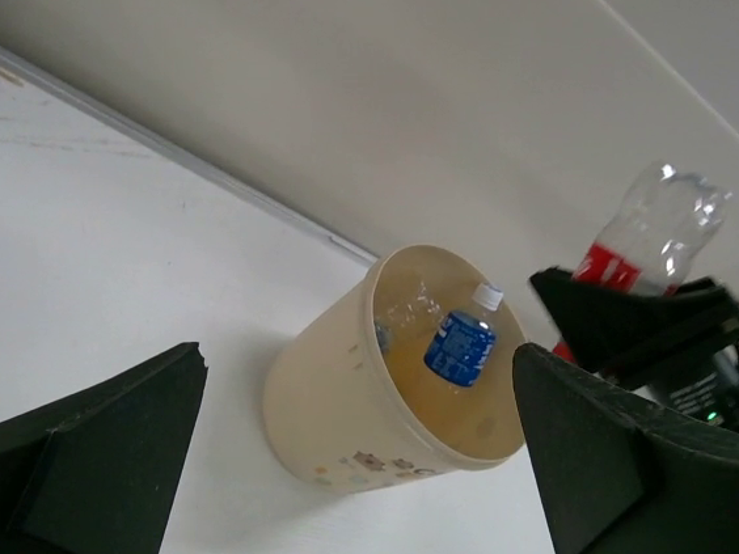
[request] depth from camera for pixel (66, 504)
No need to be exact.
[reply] 3 in
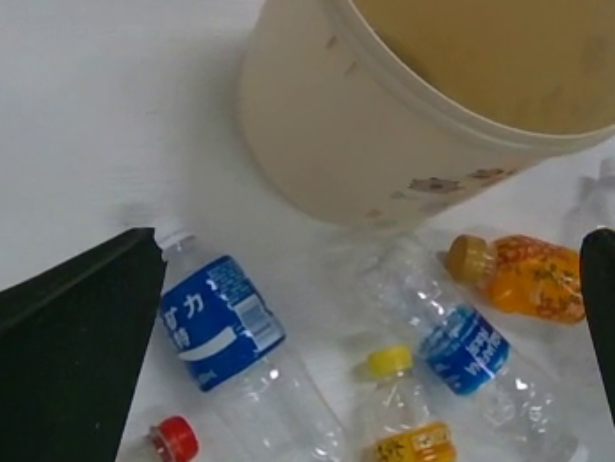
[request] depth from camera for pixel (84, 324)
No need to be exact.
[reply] 5 in
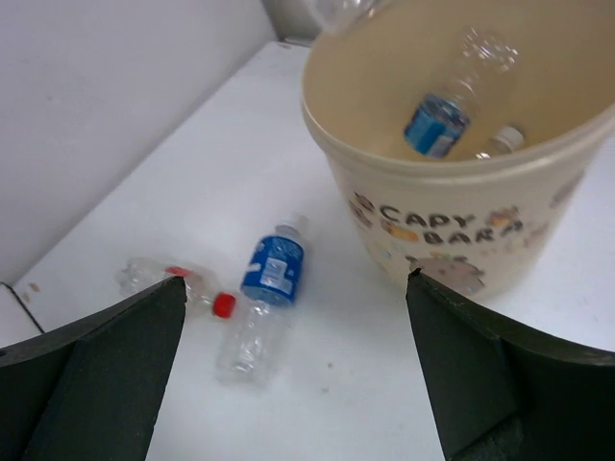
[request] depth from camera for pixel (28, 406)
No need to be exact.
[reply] 3 in
